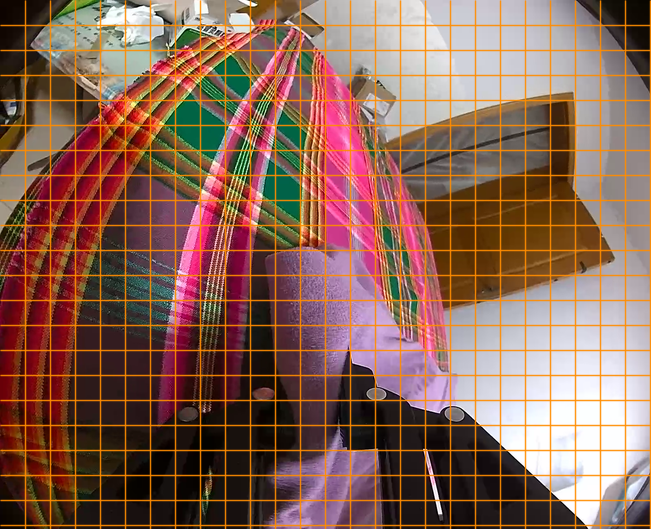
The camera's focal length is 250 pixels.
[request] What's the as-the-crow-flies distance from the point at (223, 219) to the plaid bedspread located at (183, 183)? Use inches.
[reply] Roughly 1.1 inches.
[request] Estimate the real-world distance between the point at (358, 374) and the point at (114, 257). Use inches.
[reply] Roughly 4.2 inches.
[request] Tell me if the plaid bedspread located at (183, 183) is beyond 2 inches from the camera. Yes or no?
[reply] Yes.
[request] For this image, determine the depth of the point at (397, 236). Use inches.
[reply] Roughly 15.7 inches.
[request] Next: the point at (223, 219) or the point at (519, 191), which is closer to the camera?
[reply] The point at (223, 219).
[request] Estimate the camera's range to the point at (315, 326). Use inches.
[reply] Roughly 4.0 inches.
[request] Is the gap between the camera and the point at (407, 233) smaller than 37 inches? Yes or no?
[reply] Yes.
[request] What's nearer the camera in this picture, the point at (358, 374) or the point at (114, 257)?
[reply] The point at (114, 257).
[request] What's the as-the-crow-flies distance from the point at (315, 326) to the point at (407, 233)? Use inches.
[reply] Roughly 16.9 inches.
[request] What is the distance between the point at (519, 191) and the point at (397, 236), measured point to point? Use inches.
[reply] Roughly 76.5 inches.
